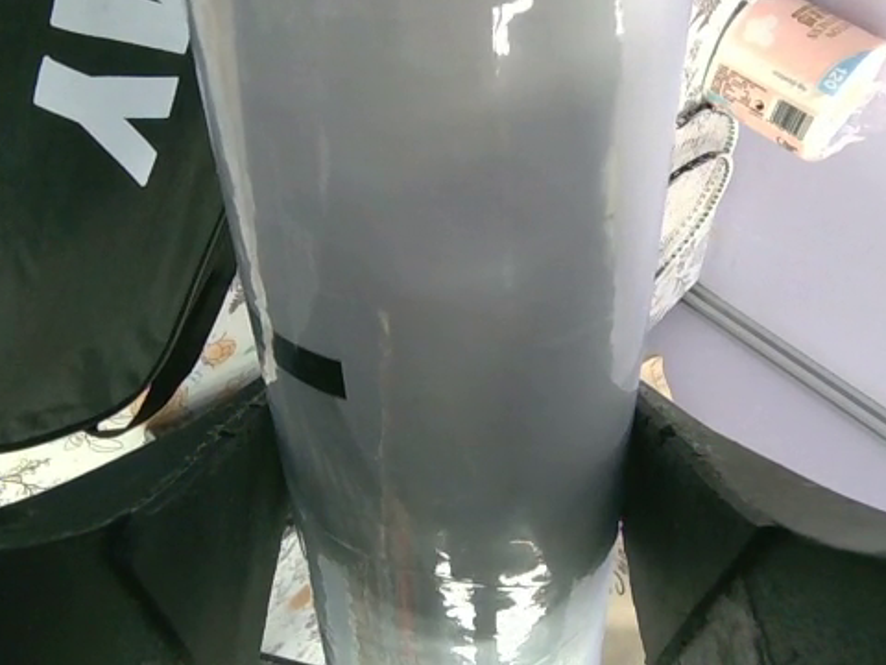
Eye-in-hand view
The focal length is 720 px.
the paper roll depth value - 0.568 m
the paper roll width, estimated - 0.125 m
